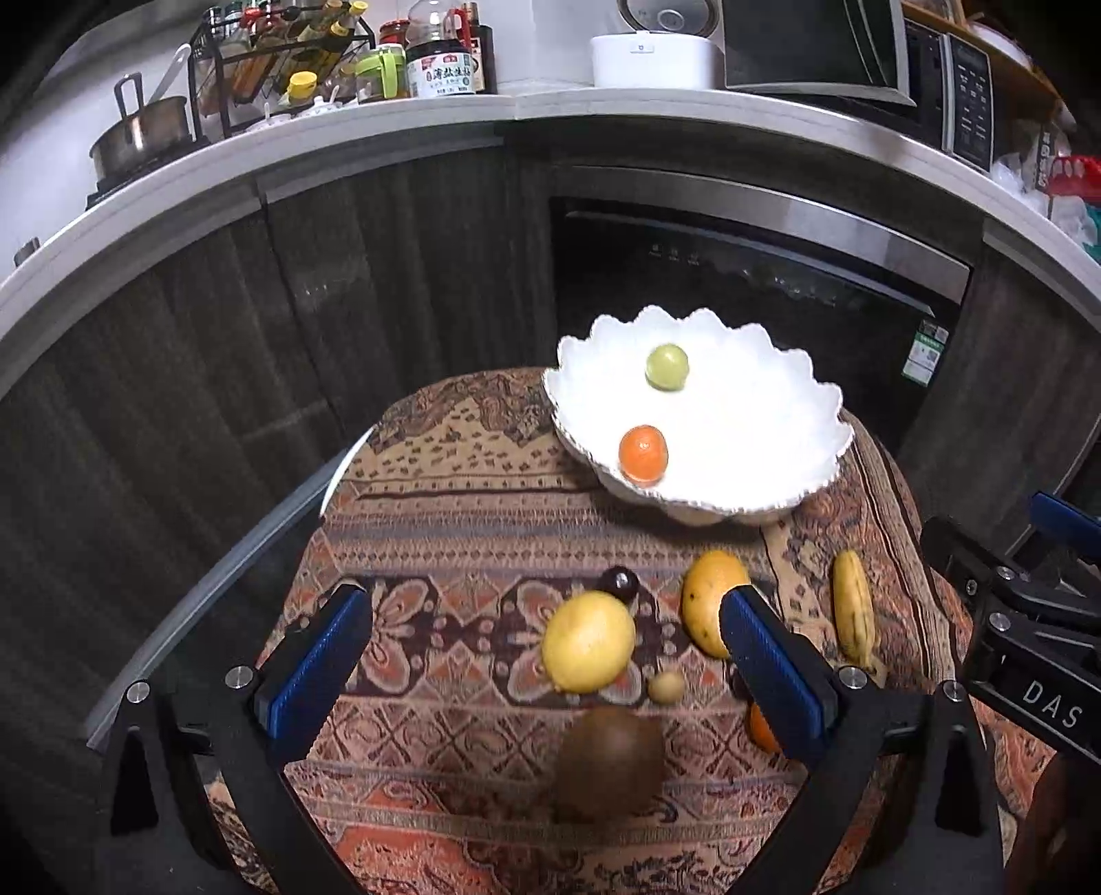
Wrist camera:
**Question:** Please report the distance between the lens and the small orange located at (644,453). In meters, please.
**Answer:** 0.332 m

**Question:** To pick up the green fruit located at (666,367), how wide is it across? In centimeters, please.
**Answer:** 4.6 cm

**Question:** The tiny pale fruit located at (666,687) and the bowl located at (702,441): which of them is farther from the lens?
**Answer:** the bowl

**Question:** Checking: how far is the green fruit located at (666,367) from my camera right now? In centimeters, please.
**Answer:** 41.9 cm

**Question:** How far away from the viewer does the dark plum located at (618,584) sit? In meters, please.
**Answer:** 0.274 m

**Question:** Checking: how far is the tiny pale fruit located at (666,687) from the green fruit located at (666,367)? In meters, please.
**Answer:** 0.311 m

